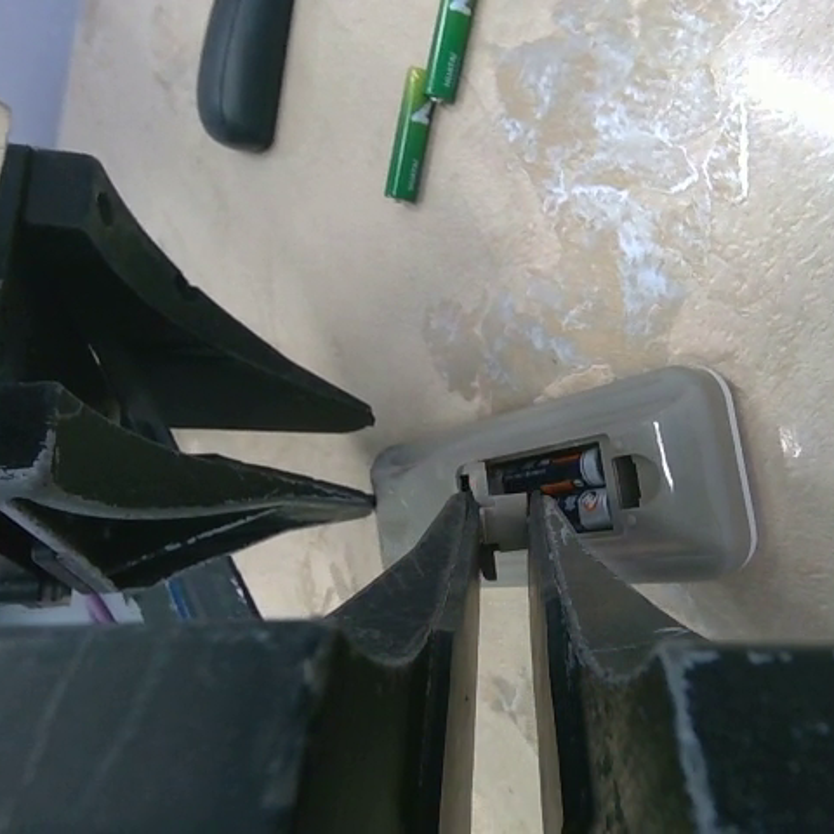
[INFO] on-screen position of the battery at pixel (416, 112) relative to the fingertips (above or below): above
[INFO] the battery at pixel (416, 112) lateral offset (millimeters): left by 31
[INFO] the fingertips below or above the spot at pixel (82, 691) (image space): above
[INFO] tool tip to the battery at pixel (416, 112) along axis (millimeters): 146
